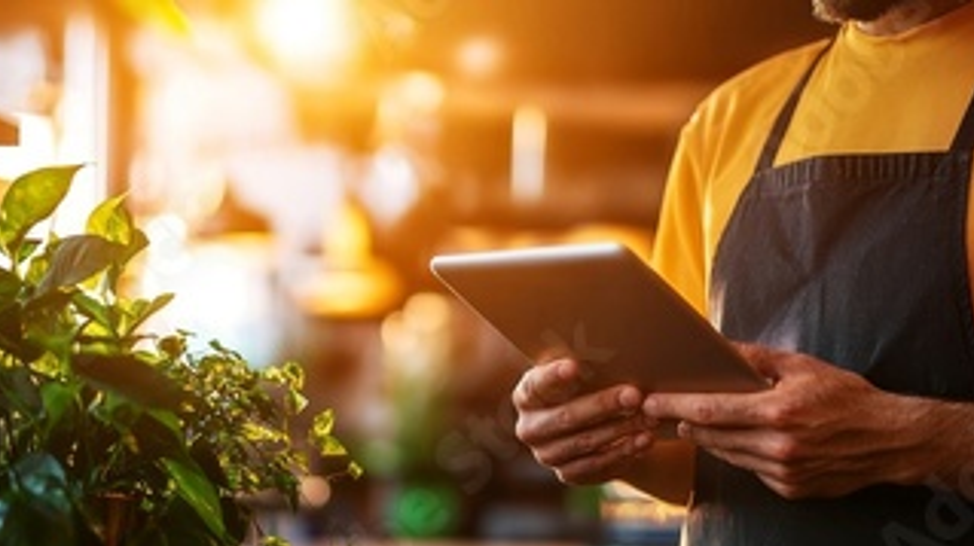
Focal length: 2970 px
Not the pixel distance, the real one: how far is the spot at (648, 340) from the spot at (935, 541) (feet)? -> 0.8
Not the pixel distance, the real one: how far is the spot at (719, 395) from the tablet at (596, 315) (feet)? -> 0.3
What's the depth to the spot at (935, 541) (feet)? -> 6.3
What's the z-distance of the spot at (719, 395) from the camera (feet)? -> 6.1
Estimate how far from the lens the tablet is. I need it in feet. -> 6.1
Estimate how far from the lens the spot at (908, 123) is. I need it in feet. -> 6.6
